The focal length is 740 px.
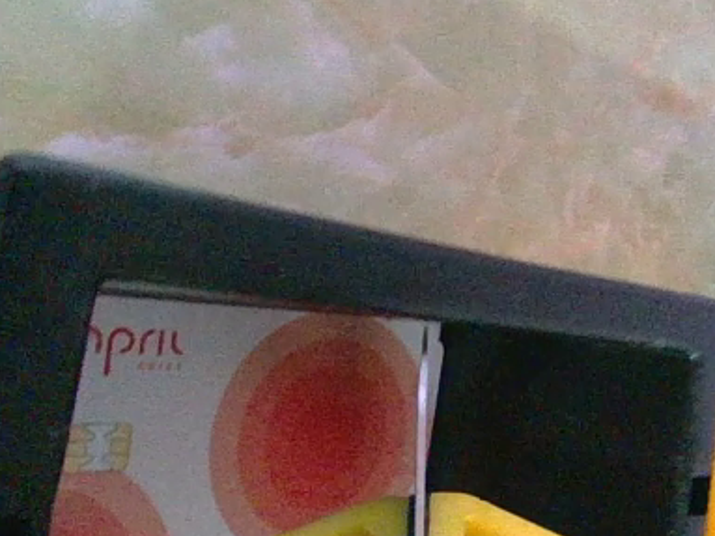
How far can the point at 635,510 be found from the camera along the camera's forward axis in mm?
129

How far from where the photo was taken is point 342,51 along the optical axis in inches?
6.80

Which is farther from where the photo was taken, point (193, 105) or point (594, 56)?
point (594, 56)

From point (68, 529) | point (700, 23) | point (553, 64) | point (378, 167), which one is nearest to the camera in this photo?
point (68, 529)

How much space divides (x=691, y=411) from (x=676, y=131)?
15.1 cm

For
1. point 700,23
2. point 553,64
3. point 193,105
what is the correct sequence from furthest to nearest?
point 700,23 → point 553,64 → point 193,105

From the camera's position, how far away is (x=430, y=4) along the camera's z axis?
0.610ft

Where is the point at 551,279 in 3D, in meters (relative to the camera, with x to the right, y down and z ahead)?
(0.026, 0.001, 0.095)

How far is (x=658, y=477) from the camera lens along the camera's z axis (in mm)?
126

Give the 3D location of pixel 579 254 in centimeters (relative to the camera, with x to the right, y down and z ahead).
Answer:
(6.8, -0.4, 22.1)

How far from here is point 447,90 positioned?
0.624ft

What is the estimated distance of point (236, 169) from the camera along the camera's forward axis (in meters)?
0.160

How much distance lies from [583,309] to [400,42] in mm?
104

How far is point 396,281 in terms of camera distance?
80mm

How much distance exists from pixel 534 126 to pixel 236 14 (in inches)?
3.66

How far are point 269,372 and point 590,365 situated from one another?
2.51 inches

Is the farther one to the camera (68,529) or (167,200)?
(68,529)

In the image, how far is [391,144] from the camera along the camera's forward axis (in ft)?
0.595

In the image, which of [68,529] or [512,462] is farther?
[512,462]

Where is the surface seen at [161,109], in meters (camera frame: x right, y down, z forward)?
(-0.039, -0.032, 0.150)

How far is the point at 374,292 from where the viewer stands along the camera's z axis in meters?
0.079

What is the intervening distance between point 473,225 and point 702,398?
0.085 meters

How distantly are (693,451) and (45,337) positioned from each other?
4.21 inches
